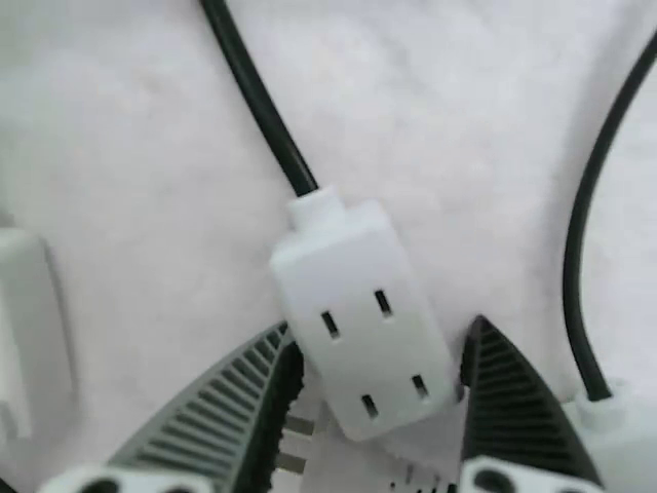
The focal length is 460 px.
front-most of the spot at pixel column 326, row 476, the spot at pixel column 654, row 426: spot at pixel column 654, row 426
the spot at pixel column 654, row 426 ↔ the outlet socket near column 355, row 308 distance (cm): 9
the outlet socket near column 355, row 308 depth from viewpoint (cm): 11
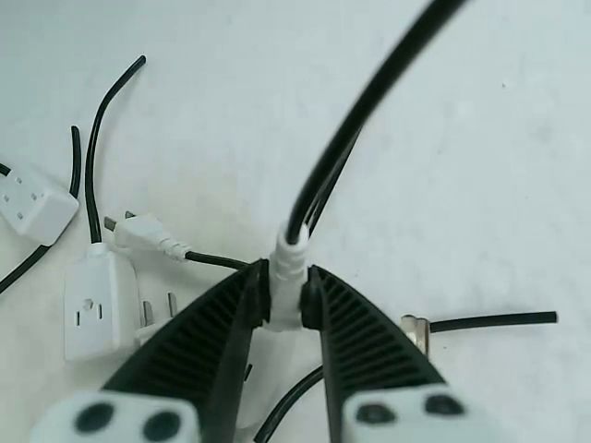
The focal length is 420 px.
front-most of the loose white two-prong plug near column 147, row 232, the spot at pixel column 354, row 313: spot at pixel column 354, row 313
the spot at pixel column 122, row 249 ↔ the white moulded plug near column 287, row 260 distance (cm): 13
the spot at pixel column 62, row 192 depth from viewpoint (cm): 22
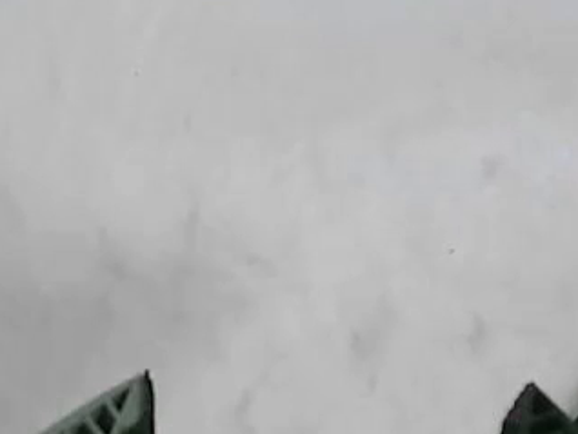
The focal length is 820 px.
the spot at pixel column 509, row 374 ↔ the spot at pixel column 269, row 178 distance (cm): 8
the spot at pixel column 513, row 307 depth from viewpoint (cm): 21
